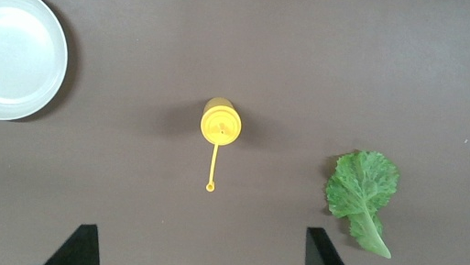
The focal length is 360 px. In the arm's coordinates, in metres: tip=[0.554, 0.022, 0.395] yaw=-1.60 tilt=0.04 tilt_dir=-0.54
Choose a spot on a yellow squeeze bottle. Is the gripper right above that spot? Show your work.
Yellow squeeze bottle: at (221, 125)
Spot straight below the gripper: (213, 140)
Error right in the image ≈ 0.009 m
Error up in the image ≈ 0.018 m
Image right, in the arm's axes = (cos(yaw), sin(yaw)) = (cos(-1.60), sin(-1.60)) = (-0.029, -1.000)
Image up, in the arm's axes = (-sin(yaw), cos(yaw)) = (1.000, -0.029)
Move = error right × image right + error up × image up = 0.009 × (-0.029, -1.000) + 0.018 × (1.000, -0.029) = (0.018, -0.010) m
Target = tip + move = (0.554, 0.022) + (0.018, -0.010) = (0.572, 0.012) m
Distance to move = √(0.018² + (-0.010)²) = 0.021 m
Lined up (within 0.02 m)? 0.021 ≥ 0.02, so no
